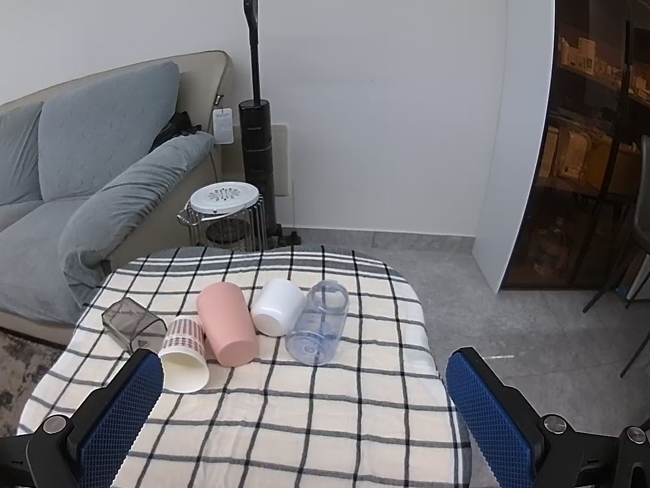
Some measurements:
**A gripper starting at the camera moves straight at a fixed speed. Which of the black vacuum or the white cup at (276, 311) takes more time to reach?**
The black vacuum.

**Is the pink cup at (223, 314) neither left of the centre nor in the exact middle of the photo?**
No.

